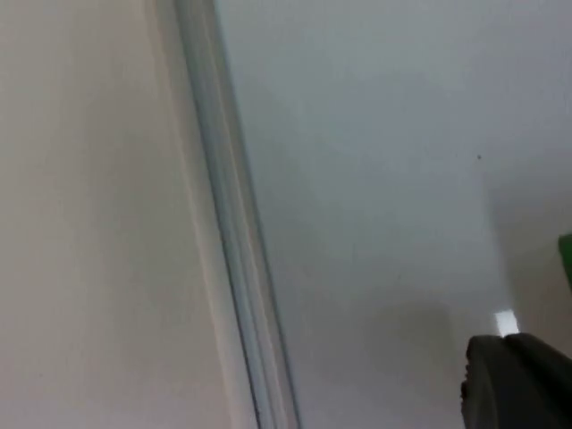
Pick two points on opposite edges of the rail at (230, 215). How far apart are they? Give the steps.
Real span ≈ 1.1 cm
Opposite edges: (217, 218), (254, 211)
Span in pixels = √((254 - 217)² + (218 - 211)²) = 38 px
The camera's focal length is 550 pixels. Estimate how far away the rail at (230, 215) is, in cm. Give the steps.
Depth = focal length × real span / span in pixels = 550 × 1.1 / 38 = 15.9 cm
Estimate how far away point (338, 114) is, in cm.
15.3
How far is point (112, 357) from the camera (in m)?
0.145
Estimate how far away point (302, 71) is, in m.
0.155
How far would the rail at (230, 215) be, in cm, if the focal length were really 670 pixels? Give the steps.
Depth = focal length × real span / span in pixels = 670 × 1.1 / 38 = 19.4 cm
